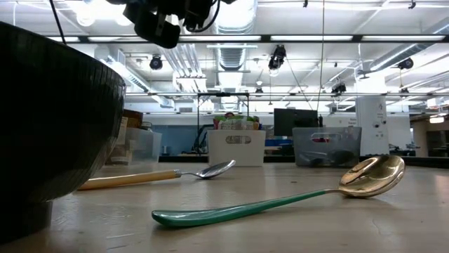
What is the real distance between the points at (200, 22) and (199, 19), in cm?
0.7
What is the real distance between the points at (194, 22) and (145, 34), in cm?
10.2
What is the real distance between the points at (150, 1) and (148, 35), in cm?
4.9
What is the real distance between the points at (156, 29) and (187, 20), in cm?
7.2
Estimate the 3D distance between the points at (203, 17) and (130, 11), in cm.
14.4
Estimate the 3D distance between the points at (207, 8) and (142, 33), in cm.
12.9
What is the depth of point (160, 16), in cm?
33.1
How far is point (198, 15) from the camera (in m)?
0.379
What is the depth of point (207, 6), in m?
0.383
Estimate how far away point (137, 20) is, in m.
0.315
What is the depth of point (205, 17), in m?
0.381
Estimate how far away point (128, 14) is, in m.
0.415
